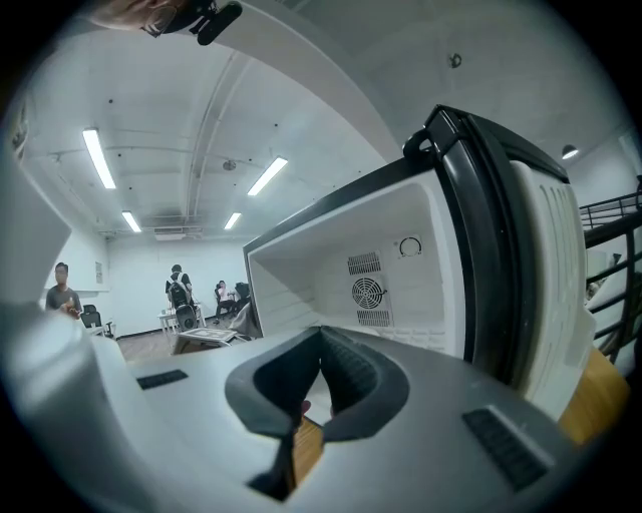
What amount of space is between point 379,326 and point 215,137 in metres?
3.14

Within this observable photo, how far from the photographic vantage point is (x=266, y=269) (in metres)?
0.35

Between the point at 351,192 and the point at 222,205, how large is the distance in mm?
4754

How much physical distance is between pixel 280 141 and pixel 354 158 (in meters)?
1.82

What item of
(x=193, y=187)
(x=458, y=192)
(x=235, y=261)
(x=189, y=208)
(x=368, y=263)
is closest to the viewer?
(x=458, y=192)

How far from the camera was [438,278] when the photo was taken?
25.3 centimetres

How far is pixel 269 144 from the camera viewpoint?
93.66 inches

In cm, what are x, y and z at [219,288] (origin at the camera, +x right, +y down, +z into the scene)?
(-308.3, 102.1, 395.6)

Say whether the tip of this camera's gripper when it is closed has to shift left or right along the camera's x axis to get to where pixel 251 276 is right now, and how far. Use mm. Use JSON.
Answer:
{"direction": "left", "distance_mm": 159}

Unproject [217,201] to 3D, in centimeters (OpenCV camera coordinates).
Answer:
(-283.7, -140.7, 348.4)

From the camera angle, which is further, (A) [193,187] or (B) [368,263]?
(A) [193,187]

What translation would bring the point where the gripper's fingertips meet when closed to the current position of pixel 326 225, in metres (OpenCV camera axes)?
(0.012, -0.090, 0.091)

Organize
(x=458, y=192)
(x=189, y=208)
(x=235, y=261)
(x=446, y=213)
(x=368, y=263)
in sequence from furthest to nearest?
(x=235, y=261)
(x=189, y=208)
(x=368, y=263)
(x=446, y=213)
(x=458, y=192)

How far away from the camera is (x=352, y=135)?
8.353 ft

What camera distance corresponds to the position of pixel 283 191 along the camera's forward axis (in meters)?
4.05

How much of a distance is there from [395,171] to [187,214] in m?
4.85

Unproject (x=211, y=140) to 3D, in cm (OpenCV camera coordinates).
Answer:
(-166.1, -169.4, 163.6)

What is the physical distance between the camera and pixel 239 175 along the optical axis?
292.8cm

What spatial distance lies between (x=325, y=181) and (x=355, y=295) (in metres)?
4.27

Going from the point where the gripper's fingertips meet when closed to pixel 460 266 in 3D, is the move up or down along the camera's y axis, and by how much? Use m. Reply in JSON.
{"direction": "up", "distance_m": 0.044}

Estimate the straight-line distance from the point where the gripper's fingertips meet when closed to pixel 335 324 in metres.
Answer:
0.36

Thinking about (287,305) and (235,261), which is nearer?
(287,305)

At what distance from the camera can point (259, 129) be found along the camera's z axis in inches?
78.03

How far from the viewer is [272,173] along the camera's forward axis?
7.264 ft

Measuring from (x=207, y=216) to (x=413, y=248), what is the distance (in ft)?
17.09

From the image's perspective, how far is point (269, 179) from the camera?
2.34 meters

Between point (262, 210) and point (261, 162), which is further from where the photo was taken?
point (262, 210)
